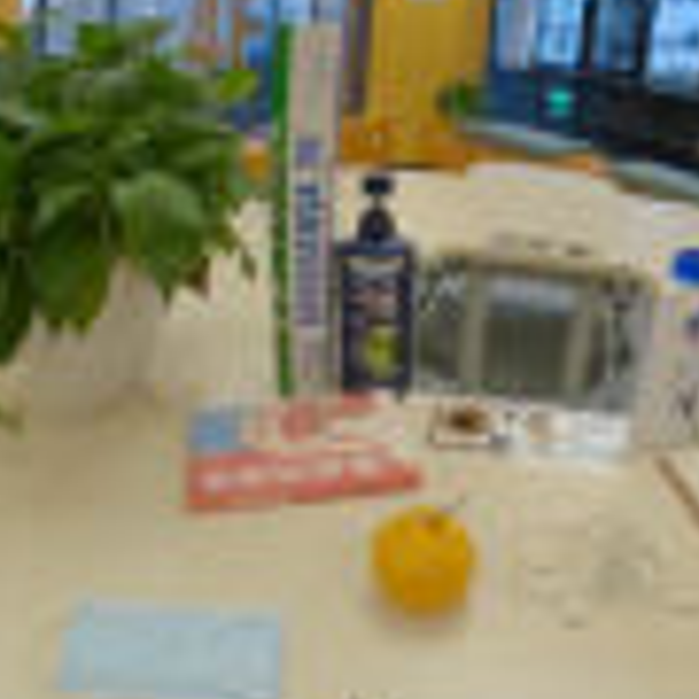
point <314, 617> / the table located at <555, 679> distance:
17.6 cm.
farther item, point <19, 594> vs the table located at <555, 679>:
Point <19, 594>.
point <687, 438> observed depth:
62.8 cm.
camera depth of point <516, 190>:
159.5 cm.
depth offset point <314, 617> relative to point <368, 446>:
-16.6 cm.
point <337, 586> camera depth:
49.3 cm.
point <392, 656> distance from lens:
43.0 cm.
